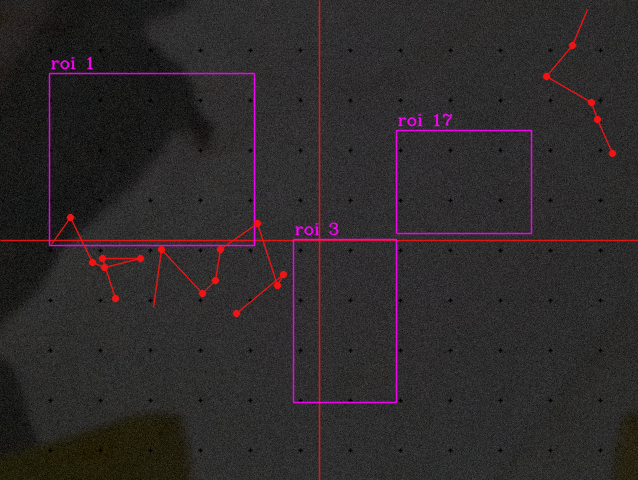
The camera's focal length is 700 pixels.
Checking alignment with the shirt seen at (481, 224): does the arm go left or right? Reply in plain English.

Easy: right.

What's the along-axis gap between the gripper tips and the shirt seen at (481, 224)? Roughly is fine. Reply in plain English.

Roughly 170 mm.

